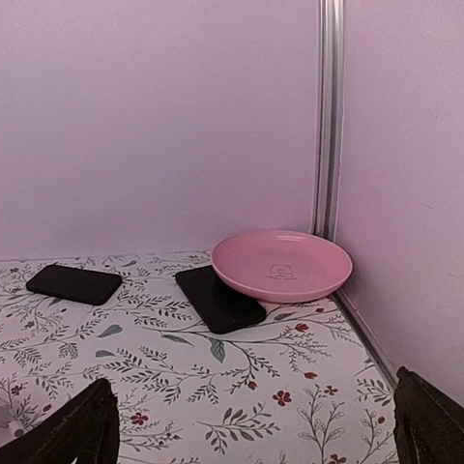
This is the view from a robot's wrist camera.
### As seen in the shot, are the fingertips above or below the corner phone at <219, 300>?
The fingertips appear below the corner phone at <219, 300> in the shot.

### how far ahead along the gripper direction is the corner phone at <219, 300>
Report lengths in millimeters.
Counting only the direction the gripper points, the corner phone at <219, 300> is ahead of the jaw tips by 264 mm.

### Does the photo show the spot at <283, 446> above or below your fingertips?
In the photo, the spot at <283, 446> is below the fingertips.

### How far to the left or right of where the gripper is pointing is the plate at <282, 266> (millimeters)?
The left/right gap between the gripper fingers and the plate at <282, 266> measures 45 mm right.

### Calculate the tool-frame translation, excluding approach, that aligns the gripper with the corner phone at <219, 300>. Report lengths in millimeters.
To center the corner phone at <219, 300> on the tool axis, the gripper moves 40 mm left and 162 mm down.

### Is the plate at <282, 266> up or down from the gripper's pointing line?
For pointing at the plate at <282, 266>, the required vertical shift in the gripper's own frame is down.

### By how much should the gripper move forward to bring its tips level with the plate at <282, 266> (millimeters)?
Only counting the approach direction, the plate at <282, 266> is forward of the fingertip plane by 346 mm.

